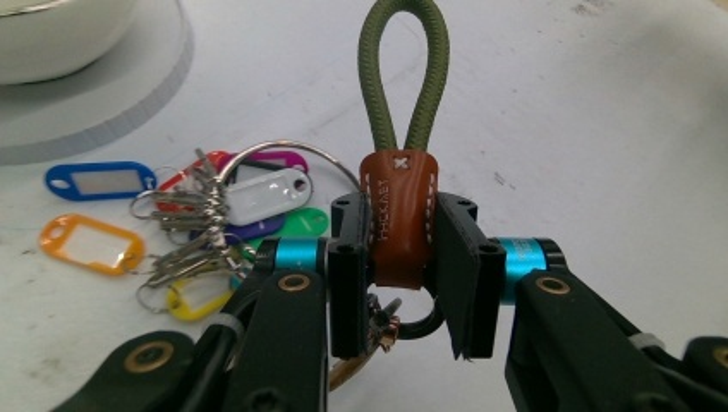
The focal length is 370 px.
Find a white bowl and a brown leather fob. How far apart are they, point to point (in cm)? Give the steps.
White bowl: pixel (59, 33), depth ≈ 15.9 cm
Brown leather fob: pixel (397, 172), depth ≈ 9.5 cm
Difference across the image ≈ 15.4 cm
Depth difference = 15.9 - 9.5 = 6.4 cm
Distance = √(difference across the image² + depth difference²) = √(15.4² + 6.4²) = 16.7 cm
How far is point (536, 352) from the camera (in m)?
0.065
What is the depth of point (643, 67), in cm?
31.9
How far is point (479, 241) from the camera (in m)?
0.079
